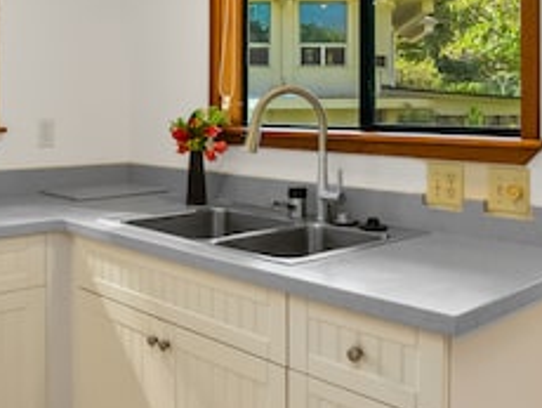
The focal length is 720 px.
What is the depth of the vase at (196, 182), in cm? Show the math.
Opposite edges: (196, 150), (196, 206)
Real size ≈ 20.2 cm
Apparent size = 206 − 150 = 56 px
Depth = focal length × real size ÷ apparent size = 720 × 20.2 ÷ 56 = 259.7 cm
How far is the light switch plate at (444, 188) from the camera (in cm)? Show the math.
Opposite edges: (445, 161), (445, 209)
Real size ≈ 13.7 cm
Apparent size = 209 − 161 = 48 px
Depth = focal length × real size ÷ apparent size = 720 × 13.7 ÷ 48 = 205.5 cm
